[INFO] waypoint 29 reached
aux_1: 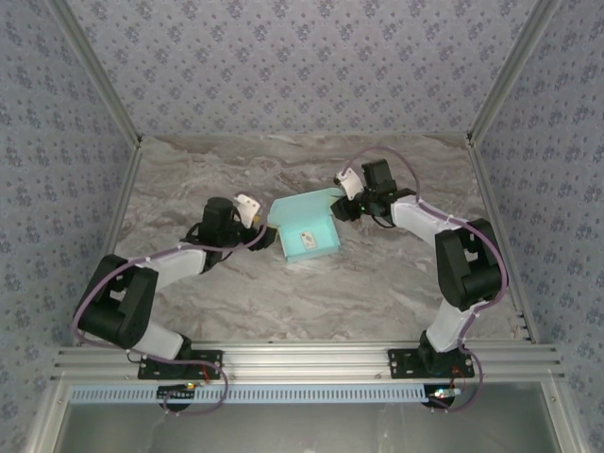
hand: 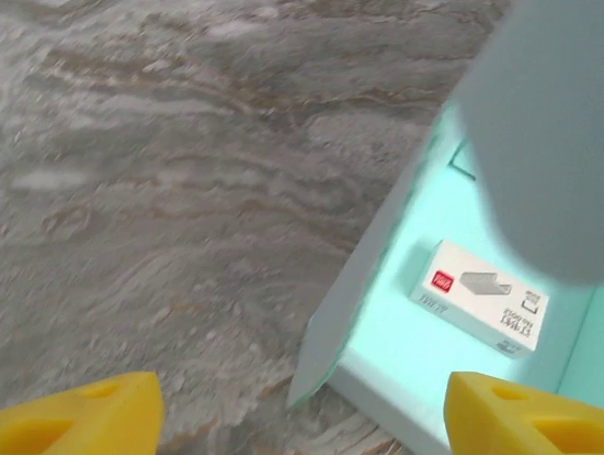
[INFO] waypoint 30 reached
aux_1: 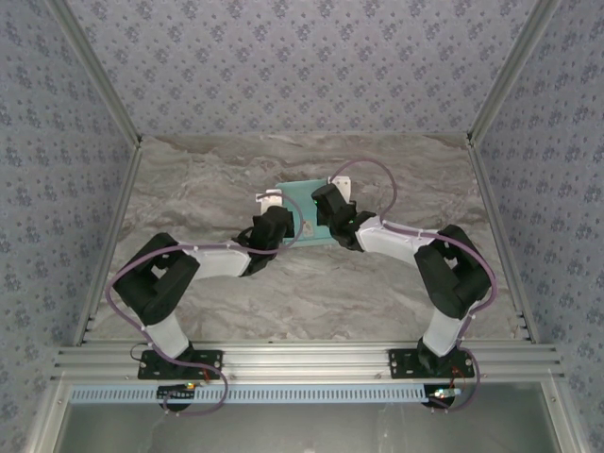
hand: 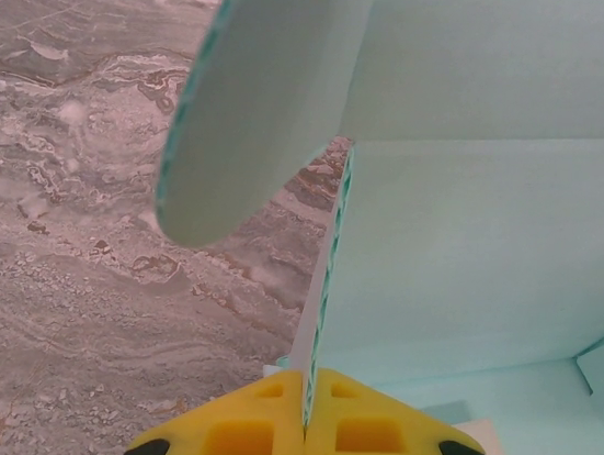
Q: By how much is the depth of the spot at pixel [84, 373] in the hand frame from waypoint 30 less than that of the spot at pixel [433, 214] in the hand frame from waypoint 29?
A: 0.056 m.
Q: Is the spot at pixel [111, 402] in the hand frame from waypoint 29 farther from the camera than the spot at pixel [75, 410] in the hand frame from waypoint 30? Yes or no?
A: No.
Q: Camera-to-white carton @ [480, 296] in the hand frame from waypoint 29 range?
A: 0.191 m.
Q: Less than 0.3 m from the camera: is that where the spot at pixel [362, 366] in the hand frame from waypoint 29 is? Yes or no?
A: Yes.
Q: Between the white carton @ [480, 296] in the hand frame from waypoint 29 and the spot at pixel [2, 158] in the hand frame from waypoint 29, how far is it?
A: 0.238 m.
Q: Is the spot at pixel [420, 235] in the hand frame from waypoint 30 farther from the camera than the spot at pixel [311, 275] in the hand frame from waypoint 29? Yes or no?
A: No.
